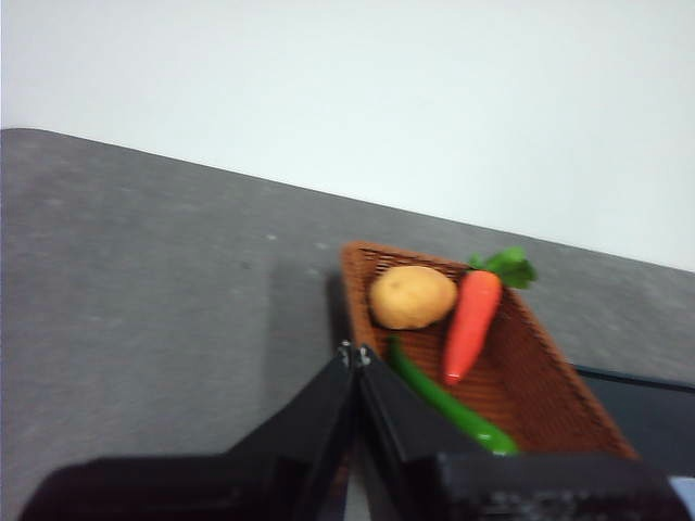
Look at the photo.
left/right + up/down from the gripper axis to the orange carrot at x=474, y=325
It's 11.1 cm right and 14.7 cm down.
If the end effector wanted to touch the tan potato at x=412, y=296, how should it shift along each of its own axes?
You'd move 5.2 cm right, 12.0 cm down and 30.2 cm forward.
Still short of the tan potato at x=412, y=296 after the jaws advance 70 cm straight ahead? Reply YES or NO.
NO
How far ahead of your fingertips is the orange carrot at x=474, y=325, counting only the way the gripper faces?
29.9 cm from the fingertips.
